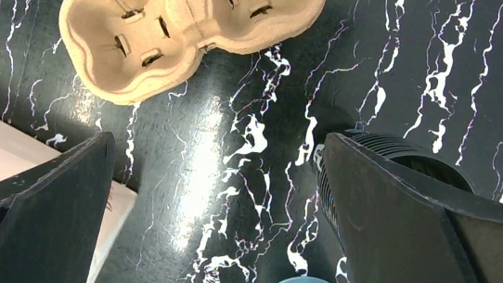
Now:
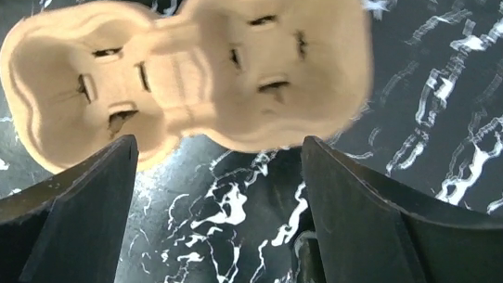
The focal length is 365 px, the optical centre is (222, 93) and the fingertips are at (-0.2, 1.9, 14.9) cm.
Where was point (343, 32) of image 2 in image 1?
out of view
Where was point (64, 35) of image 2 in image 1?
out of view
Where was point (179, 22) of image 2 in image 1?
out of view
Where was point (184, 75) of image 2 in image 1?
[191, 0]
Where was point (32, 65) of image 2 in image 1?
[81, 24]
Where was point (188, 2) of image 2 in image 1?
out of view
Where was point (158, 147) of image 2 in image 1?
[181, 60]
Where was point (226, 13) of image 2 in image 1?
out of view
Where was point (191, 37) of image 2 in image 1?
out of view
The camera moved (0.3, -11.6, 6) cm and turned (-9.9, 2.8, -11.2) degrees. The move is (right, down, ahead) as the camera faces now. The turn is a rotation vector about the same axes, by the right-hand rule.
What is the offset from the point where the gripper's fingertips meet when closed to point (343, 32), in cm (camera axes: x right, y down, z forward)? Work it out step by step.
In image 1: out of view, so can't triangulate
Depth: about 20.0 cm
Right of the camera = (x - centre x) * depth / focal length = (343 - 222) * 20.0 / 365 = 6.6 cm
Down from the camera = (y - centre y) * depth / focal length = (32 - 93) * 20.0 / 365 = -3.3 cm
From the fingertips = (right, down, depth) - fingertips = (6.6, -3.3, 20.0) - (-0.2, 1.9, 14.9) = (6.8, -5.2, 5.1) cm
Between the fingers? no
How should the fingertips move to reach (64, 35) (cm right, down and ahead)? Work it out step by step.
In image 1: out of view, so can't triangulate
Depth: about 21.0 cm
Right of the camera = (x - centre x) * depth / focal length = (64 - 222) * 21.0 / 365 = -9.1 cm
Down from the camera = (y - centre y) * depth / focal length = (35 - 93) * 21.0 / 365 = -3.3 cm
From the fingertips = (right, down, depth) - fingertips = (-9.1, -3.3, 21.0) - (-0.2, 1.9, 14.9) = (-8.9, -5.2, 6.1) cm
Between the fingers? no
